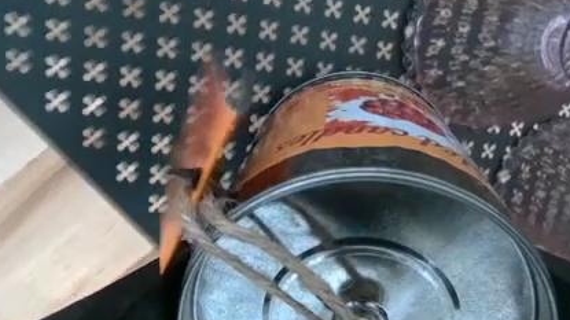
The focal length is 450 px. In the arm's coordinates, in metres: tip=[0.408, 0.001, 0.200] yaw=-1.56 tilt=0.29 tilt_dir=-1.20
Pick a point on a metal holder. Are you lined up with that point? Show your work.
Metal holder: pixel (370, 280)
Going straight down, the gripper lands at: (357, 267)
Gap right in the picture ~ -0.006 m, ignoring height (the point only appears right of the landing spot because of the viewpoint)
Gap up in the picture ~ 0.007 m, ignoring height (the point only appears below the landing spot because of the viewpoint)
Picture right, in the arm's axes = (cos(yaw), sin(yaw)) = (cos(-1.56), sin(-1.56)) = (0.011, -1.000)
Picture up, in the arm's axes = (-sin(yaw), cos(yaw)) = (1.000, 0.011)
Move = gap right * picture right + gap up * picture up = -0.006 * (0.011, -1.000) + 0.007 * (1.000, 0.011) = (0.007, 0.006) m
Target = tip + move = (0.408, 0.001) + (0.007, 0.006) = (0.415, 0.007) m
Length of the move = sqrt(0.007**2 + 0.006**2) = 0.009 m
Lined up (within 0.02 m)? 0.009 < 0.02, so yes
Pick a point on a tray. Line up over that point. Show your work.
Tray: pixel (80, 62)
Going straight down, the gripper lands at: (357, 267)
Gap right in the picture ~ -0.072 m
Gap up in the picture ~ 0.051 m
Picture right, in the arm's axes = (cos(yaw), sin(yaw)) = (cos(-1.56), sin(-1.56)) = (0.011, -1.000)
Picture up, in the arm's axes = (-sin(yaw), cos(yaw)) = (1.000, 0.011)
Move = gap right * picture right + gap up * picture up = -0.072 * (0.011, -1.000) + 0.051 * (1.000, 0.011) = (0.050, 0.073) m
Target = tip + move = (0.408, 0.001) + (0.050, 0.073) = (0.458, 0.074) m
Length of the move = sqrt(0.050**2 + 0.073**2) = 0.088 m
Lined up before the move (within 0.02 m)? 0.088 >= 0.02, so no
